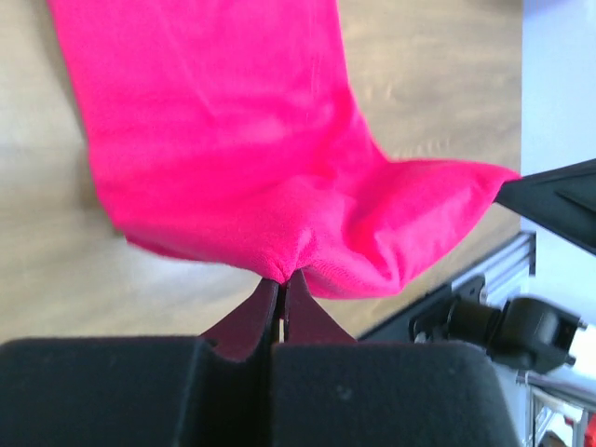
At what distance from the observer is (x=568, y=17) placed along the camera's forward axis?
0.58 meters

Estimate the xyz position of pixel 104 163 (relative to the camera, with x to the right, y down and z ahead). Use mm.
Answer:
(-122, -40, 225)

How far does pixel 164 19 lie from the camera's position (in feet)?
0.78

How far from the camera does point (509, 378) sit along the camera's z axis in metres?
0.73

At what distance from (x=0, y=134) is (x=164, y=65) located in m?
0.10

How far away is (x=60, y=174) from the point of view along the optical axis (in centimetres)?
21.7

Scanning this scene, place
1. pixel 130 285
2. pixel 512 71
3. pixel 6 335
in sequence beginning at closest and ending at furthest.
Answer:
pixel 6 335 < pixel 130 285 < pixel 512 71

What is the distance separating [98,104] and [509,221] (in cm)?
66.2

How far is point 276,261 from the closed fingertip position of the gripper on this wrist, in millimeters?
17

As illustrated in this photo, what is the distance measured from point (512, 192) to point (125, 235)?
0.26 m

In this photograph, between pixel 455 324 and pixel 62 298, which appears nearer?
pixel 62 298

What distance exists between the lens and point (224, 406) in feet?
0.16

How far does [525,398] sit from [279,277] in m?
0.92

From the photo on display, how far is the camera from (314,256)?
0.494 feet

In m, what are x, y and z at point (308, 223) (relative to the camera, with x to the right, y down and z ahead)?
(0.004, -0.002, 0.160)

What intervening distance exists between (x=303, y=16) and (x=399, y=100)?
0.510ft

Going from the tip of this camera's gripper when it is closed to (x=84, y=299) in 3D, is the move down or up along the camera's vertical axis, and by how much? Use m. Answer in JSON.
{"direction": "down", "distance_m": 0.027}

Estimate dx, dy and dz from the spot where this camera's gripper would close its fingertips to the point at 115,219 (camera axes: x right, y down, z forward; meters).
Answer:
(-0.110, -0.024, 0.079)

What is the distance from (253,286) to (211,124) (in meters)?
0.14

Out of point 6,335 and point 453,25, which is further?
point 453,25

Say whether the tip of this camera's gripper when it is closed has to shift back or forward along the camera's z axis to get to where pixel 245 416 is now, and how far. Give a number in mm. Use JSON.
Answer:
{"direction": "back", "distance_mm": 91}

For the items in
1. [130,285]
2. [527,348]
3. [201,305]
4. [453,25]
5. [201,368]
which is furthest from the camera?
[453,25]

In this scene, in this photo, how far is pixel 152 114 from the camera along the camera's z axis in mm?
241

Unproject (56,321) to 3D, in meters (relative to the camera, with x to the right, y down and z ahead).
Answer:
(-0.152, 0.058, 0.224)

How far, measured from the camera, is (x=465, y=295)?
55.0 cm

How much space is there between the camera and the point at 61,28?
20.6 cm
